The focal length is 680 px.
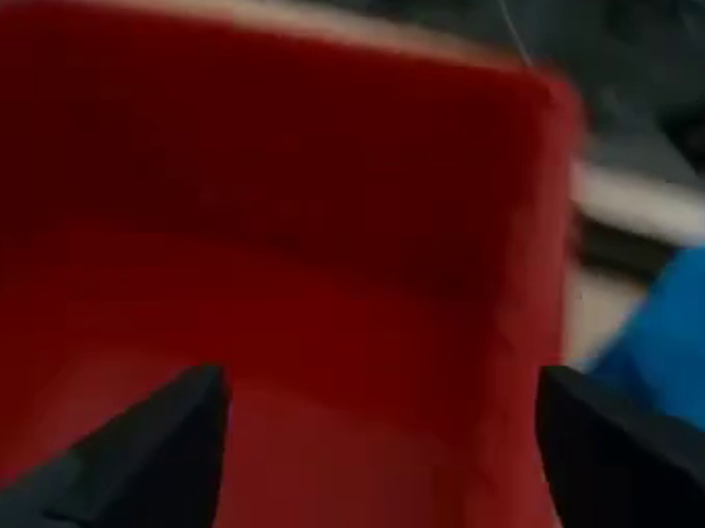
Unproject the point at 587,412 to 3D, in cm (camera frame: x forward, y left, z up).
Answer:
(9.0, -3.1, -2.0)

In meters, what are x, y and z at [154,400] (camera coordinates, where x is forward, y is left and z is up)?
(0.089, 0.026, -0.018)

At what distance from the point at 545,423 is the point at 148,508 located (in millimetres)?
63

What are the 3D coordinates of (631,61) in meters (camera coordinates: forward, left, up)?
(3.092, -1.263, 0.919)

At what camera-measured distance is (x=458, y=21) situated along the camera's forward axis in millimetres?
3311

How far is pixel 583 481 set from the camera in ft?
0.303

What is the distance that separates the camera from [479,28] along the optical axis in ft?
10.775

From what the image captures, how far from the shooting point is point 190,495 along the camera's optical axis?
0.083 metres

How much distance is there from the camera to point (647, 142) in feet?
8.789

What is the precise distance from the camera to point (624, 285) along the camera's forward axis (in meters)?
0.666

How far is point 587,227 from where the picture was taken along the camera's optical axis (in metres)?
0.724

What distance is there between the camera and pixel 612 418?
0.279 ft

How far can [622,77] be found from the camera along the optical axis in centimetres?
310.2
